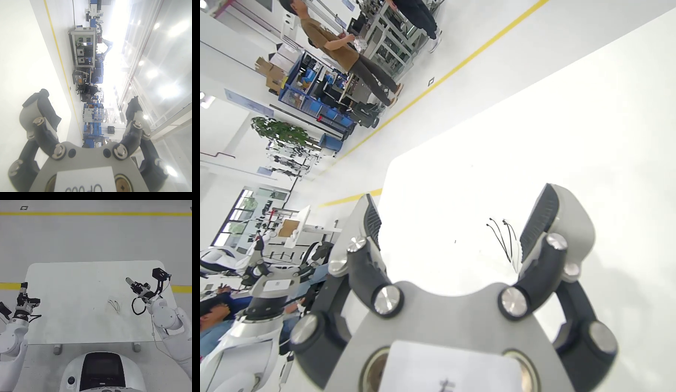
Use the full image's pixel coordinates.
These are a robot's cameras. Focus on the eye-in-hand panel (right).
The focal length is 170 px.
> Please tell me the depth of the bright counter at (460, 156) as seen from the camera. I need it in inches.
Looks like 19.7 in.
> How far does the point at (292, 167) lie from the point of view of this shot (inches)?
The depth is 212.5 in.
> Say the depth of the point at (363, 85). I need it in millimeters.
3647 mm, roughly.
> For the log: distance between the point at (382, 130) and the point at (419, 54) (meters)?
Close to 1.658 m.
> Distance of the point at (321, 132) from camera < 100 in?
No
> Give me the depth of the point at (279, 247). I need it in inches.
That's 105.2 in.
